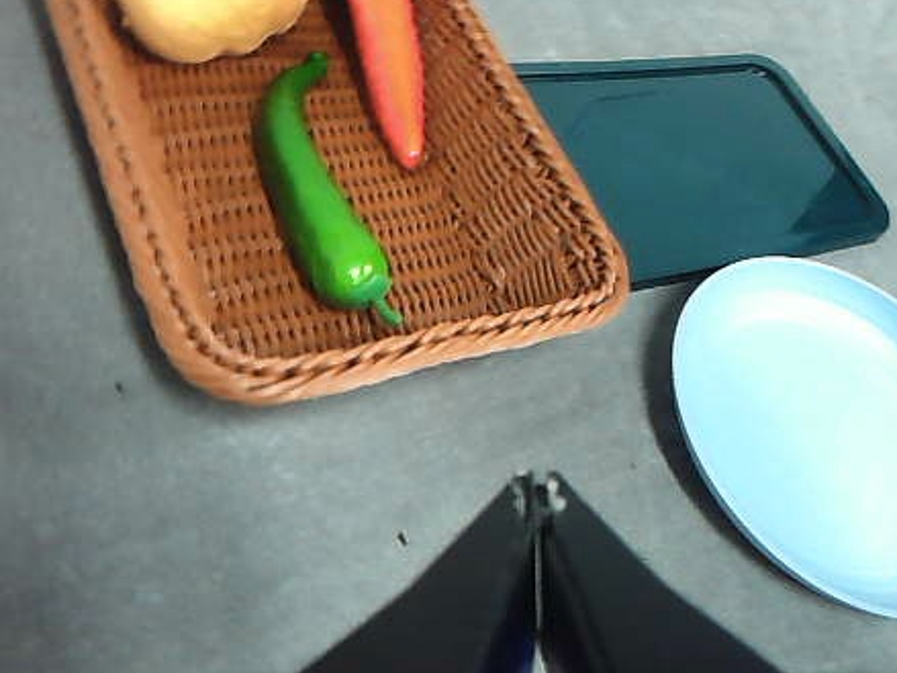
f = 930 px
Turning the picture 90 degrees clockwise into portrait, which half would hold the plate at (846, 438), the bottom or top?
A. top
B. bottom
-> B
If the plate at (846, 438) were knocked straight sideways toward the farther of the photo's left and right edges, which edge would it head for, left or right?
A. right
B. left
-> B
When the gripper slides sideways to push the pepper at (334, 248), which side of the gripper trails, right or left, from the camera's view?
A. left
B. right
-> B
